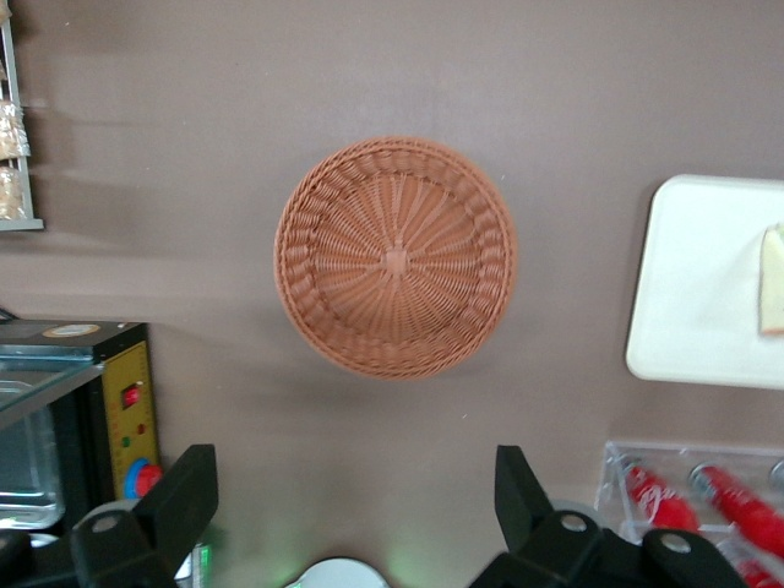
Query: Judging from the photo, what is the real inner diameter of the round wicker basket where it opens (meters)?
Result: 0.273
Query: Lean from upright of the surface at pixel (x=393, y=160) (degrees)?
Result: 35
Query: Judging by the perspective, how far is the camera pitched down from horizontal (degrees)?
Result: 79
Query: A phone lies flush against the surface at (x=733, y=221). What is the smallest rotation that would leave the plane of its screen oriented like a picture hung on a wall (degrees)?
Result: 89
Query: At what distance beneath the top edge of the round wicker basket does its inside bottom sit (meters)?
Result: 0.046
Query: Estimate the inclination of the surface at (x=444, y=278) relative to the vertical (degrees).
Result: 88
